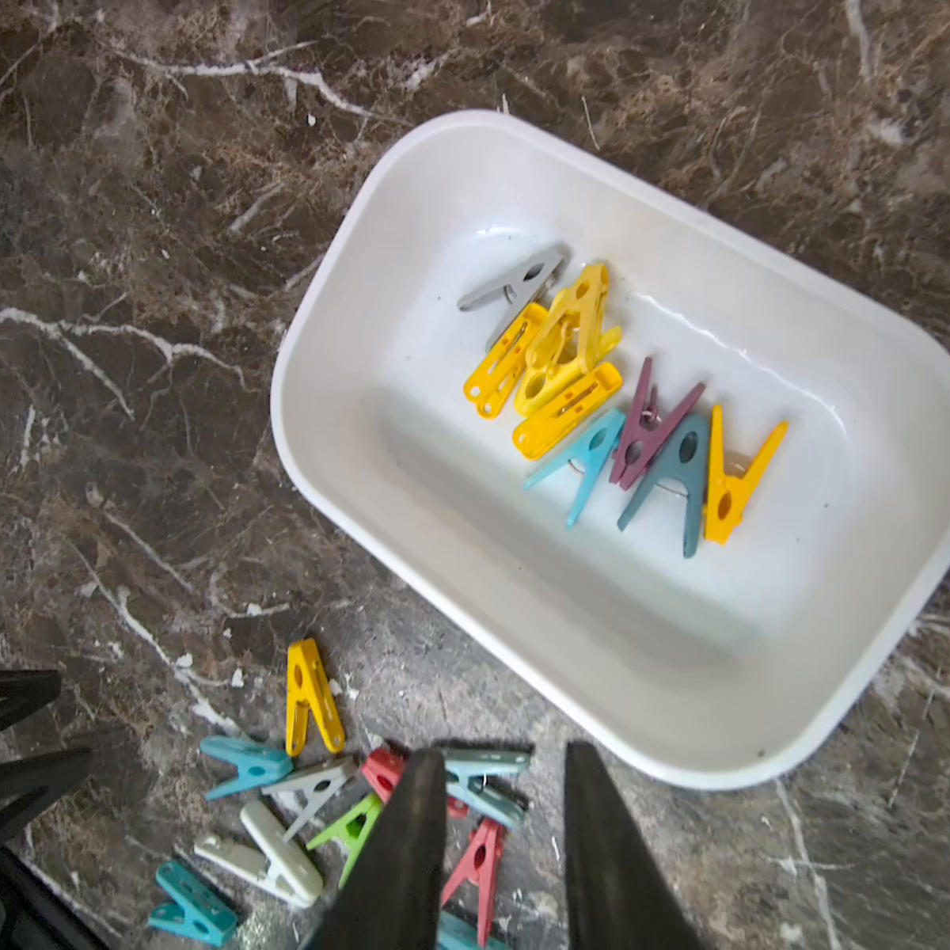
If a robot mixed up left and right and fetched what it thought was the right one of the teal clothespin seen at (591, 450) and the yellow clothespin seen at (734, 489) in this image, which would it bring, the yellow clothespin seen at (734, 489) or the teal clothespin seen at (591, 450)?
the teal clothespin

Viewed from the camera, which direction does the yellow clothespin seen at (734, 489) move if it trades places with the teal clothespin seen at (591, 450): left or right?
left

